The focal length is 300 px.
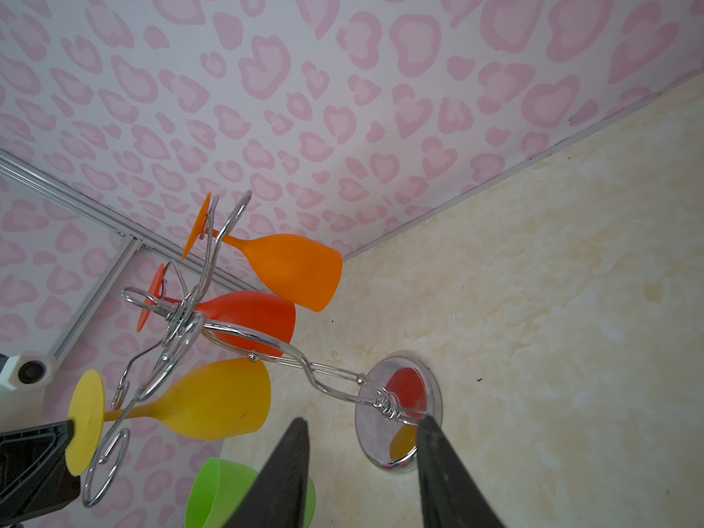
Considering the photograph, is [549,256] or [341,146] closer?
[549,256]

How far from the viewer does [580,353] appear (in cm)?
30.9

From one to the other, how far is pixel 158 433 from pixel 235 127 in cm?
69.9

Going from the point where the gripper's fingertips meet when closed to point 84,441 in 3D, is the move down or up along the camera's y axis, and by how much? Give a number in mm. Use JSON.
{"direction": "down", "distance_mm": 83}

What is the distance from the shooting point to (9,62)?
1.704ft

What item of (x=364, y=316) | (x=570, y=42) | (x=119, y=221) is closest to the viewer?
(x=570, y=42)

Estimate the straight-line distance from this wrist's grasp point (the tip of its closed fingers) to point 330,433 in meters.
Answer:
0.473

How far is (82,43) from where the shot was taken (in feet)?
1.574

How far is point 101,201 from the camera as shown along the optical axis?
0.757m

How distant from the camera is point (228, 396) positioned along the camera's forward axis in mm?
325

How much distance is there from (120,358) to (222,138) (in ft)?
1.833

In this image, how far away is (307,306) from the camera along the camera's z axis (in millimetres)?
369

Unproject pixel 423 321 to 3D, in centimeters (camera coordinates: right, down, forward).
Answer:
(11.7, 8.8, 47.8)

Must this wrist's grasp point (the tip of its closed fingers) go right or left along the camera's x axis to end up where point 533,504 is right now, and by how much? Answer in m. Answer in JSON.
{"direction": "right", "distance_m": 0.176}

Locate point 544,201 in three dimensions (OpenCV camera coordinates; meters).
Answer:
(0.279, -0.085, 0.422)

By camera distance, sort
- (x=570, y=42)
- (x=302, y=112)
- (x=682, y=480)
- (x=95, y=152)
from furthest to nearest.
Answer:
(x=95, y=152), (x=302, y=112), (x=570, y=42), (x=682, y=480)

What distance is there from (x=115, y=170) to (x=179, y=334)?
0.612m

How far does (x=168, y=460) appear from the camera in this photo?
73.0 centimetres

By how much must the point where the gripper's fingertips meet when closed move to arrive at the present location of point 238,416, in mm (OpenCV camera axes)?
(-126, 107, 234)

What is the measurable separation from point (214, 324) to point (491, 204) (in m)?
0.444

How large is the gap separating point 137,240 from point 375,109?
0.709m

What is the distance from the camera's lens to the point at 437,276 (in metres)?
0.501

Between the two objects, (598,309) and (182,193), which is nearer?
(598,309)

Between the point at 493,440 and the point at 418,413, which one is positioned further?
the point at 418,413

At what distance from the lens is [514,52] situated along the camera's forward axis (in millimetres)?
391

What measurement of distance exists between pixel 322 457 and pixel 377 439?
0.137 m

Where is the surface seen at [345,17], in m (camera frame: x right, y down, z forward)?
(-0.009, -0.308, 0.396)
